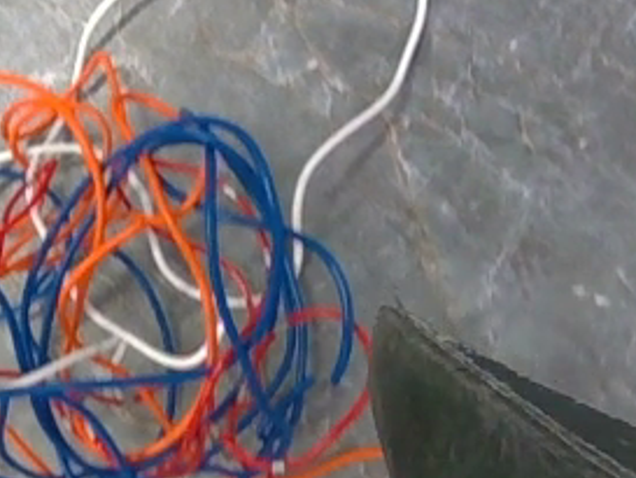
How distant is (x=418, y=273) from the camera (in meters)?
0.24

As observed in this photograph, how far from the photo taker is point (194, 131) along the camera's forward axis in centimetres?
23.6

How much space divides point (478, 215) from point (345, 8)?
56 mm

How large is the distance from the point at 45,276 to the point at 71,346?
18 mm

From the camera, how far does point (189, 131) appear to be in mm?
235

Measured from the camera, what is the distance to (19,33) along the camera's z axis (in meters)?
0.24

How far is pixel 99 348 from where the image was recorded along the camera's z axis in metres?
0.24

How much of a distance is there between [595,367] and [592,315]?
0.036 feet

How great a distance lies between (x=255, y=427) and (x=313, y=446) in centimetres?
1.4

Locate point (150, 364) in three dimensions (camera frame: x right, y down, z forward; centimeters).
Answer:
(-4.0, 3.0, 23.8)

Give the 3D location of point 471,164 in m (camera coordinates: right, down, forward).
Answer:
(0.032, -0.017, 0.238)

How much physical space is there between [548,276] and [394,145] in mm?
43

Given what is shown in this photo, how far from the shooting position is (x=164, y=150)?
0.784 ft

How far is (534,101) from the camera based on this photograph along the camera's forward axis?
0.24m

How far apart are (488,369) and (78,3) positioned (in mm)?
158

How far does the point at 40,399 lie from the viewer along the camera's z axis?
23.3 cm

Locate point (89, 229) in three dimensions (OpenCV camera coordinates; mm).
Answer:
(-55, -2, 237)

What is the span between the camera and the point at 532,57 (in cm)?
23.8
